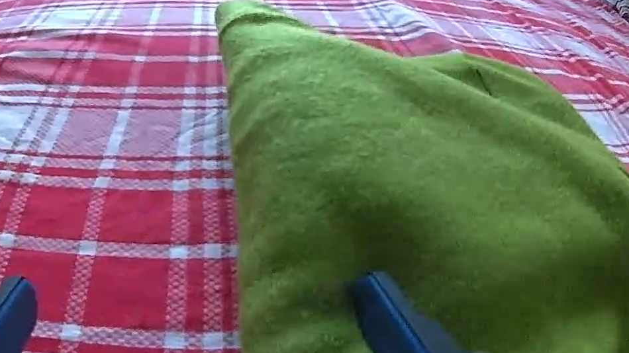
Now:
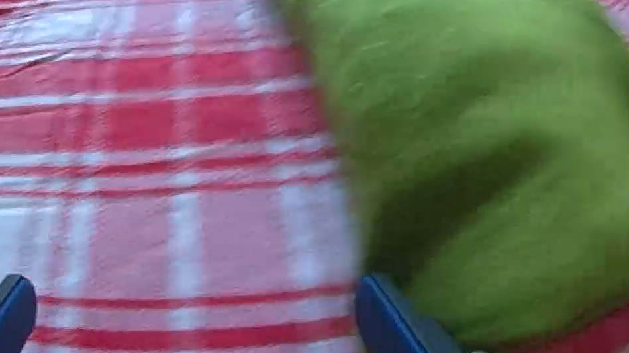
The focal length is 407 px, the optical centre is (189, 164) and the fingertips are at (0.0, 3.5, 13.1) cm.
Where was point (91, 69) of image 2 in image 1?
[4, 195]
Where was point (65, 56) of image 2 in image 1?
out of view
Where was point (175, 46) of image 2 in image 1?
[100, 175]
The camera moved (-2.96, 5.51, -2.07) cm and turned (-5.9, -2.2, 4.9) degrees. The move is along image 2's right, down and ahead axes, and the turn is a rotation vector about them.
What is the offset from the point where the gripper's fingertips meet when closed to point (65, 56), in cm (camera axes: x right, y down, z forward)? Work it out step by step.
Match in image 1: out of view, so can't triangulate
Estimated depth ≈ 22.0 cm
Right of the camera ≈ -7.1 cm
Down from the camera ≈ -6.2 cm
From the fingertips = (right, down, depth) − fingertips = (-7.1, -6.2, 22.0) − (0.0, 3.5, 13.1) = (-7.1, -9.7, 8.9) cm
If I closed now, would that point be between the fingertips? no
